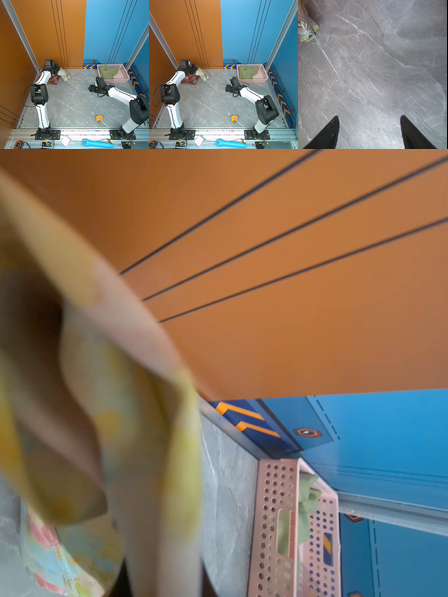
Input: Estimate how far from the lens pixel [228, 223] is. Give it in metres. Tell me briefly.
Output: I'd estimate 0.191 m.
Input: Tell me how far it is between the pink basket near [271, 517] and pixel [228, 548]. Give it in metres. Tell me briefly.
Output: They're about 0.109 m apart.
Input: Is pixel [139, 547] or is the pink basket near [271, 517] the farther one from the camera? Tell me briefly.
Output: The pink basket near [271, 517] is further.
Input: Tell me the distance from the viewpoint to pixel [228, 548]. Give it in metres. Tell me briefly.
Output: About 0.442 m from the camera.
Input: Does pixel [235, 421] lie beyond 0.9 m of the camera?
Output: No
Input: Nearer to camera: pixel [253, 413], or pixel [257, 169]? Tell me briefly.
Output: It's pixel [257, 169].
